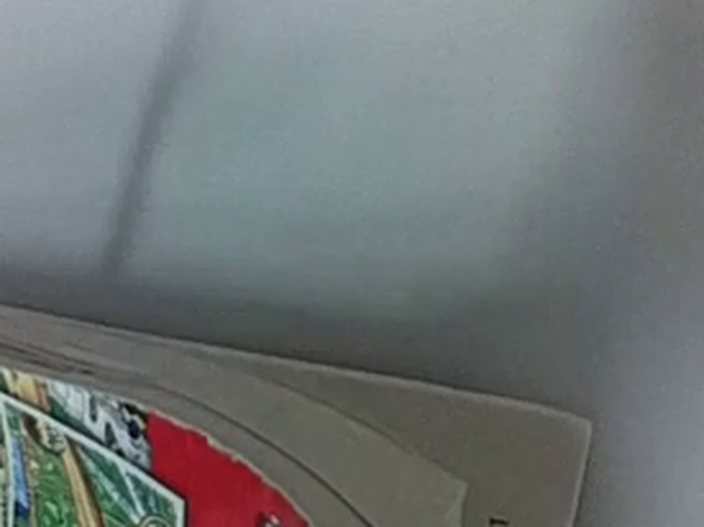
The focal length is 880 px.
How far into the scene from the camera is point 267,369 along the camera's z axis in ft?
0.450

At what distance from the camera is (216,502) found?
0.100 metres

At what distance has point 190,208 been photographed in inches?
5.79

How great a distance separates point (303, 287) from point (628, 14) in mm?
64

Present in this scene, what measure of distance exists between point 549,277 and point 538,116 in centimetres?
2.3

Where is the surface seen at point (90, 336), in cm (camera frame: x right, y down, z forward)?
(-4.5, 1.2, 14.6)

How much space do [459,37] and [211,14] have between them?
0.046 m

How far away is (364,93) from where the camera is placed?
0.134m

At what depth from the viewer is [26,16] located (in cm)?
16.8

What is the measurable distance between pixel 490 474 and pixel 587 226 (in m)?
0.037

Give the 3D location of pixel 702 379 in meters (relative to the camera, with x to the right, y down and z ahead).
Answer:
(0.047, 0.015, 0.110)

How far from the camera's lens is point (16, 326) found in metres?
0.150

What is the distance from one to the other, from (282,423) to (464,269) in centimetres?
3.4

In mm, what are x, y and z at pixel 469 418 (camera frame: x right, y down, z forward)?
(17, 22, 122)

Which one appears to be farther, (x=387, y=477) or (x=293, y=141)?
(x=293, y=141)

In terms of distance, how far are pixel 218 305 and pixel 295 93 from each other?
37 mm

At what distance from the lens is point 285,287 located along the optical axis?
13.9 centimetres

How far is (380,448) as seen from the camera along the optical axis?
116 millimetres

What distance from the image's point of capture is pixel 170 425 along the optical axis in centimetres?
10.4
